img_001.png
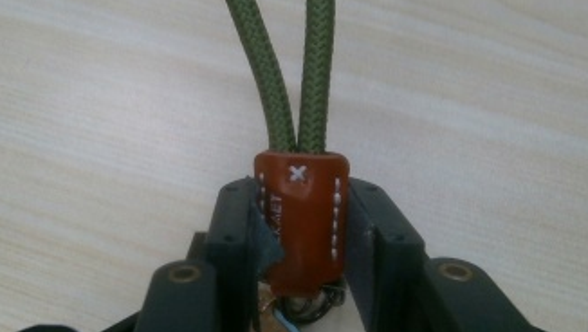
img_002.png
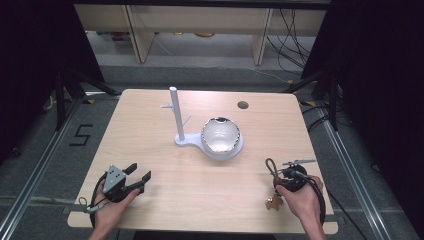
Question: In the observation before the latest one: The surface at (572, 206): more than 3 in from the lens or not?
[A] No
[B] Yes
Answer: B

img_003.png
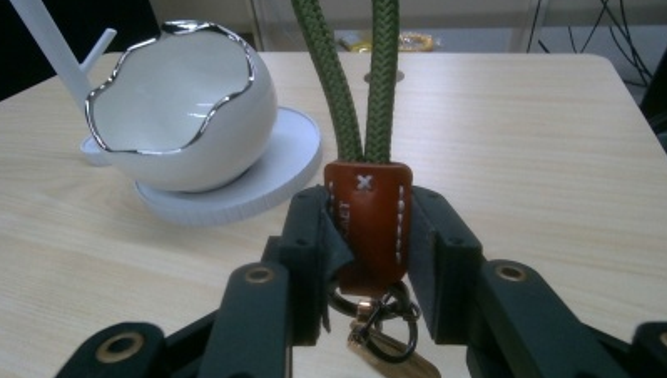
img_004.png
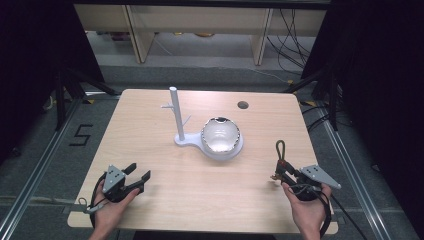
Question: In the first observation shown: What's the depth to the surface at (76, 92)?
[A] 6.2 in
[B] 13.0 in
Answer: A

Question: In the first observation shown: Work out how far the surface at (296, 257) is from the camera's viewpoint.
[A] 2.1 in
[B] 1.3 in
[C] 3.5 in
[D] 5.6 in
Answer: C

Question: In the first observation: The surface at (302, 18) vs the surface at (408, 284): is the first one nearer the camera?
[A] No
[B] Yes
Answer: A

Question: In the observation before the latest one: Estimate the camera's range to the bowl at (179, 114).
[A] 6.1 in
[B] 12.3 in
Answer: B

